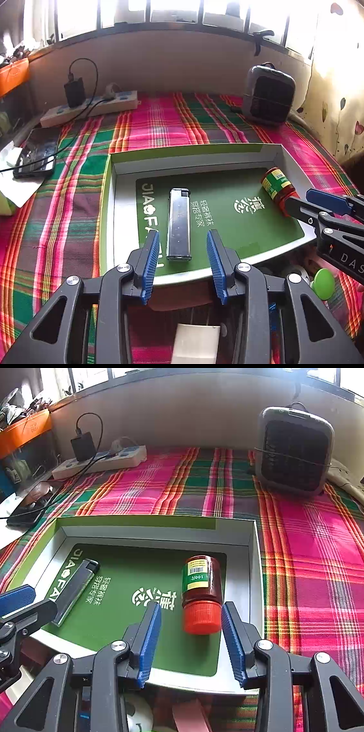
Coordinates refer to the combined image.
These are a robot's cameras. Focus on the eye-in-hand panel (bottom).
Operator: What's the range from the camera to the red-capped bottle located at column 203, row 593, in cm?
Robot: 13.5 centimeters
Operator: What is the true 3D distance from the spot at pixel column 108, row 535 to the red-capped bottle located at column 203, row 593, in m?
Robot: 0.146 meters
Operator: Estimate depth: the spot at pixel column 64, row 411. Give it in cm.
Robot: 42.4 centimeters
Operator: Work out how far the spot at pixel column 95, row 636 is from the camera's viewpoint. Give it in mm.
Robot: 149 millimeters
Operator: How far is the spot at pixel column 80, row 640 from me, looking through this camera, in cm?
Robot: 14.7 centimeters
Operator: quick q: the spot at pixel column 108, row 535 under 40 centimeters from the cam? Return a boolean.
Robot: true
